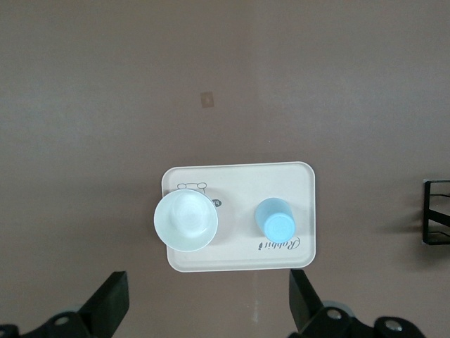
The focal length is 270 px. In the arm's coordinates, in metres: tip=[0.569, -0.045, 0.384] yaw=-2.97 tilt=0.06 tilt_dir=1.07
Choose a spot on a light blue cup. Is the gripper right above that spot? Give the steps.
Light blue cup: at (274, 217)
Going straight down, the gripper lands at: (228, 177)
Error right in the picture ≈ 0.080 m
Error up in the picture ≈ -0.060 m
Picture right, in the arm's axes = (cos(yaw), sin(yaw)) = (cos(-2.97), sin(-2.97)) = (-0.985, -0.171)
Picture up, in the arm's axes = (-sin(yaw), cos(yaw)) = (0.171, -0.985)
Move = error right × picture right + error up × picture up = 0.080 × (-0.985, -0.171) + (-0.060) × (0.171, -0.985) = (-0.089, 0.045) m
Target = tip + move = (0.569, -0.045) + (-0.089, 0.045) = (0.480, 0.000) m
Length of the move = √((-0.089)² + 0.045²) = 0.100 m
Lined up (within 0.02 m)? 0.100 ≥ 0.02, so no
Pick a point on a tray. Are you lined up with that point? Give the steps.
Tray: at (236, 188)
Going straight down, the gripper lands at: (228, 177)
Error right in the picture ≈ 0.015 m
Error up in the picture ≈ -0.023 m
Picture right, in the arm's axes = (cos(yaw), sin(yaw)) = (cos(-2.97), sin(-2.97)) = (-0.985, -0.171)
Picture up, in the arm's axes = (-sin(yaw), cos(yaw)) = (0.171, -0.985)
Move = error right × picture right + error up × picture up = 0.015 × (-0.985, -0.171) + (-0.023) × (0.171, -0.985) = (-0.019, 0.020) m
Target = tip + move = (0.569, -0.045) + (-0.019, 0.020) = (0.550, -0.025) m
Length of the move = √((-0.019)² + 0.020²) = 0.028 m
Lined up (within 0.02 m)? 0.028 ≥ 0.02, so no
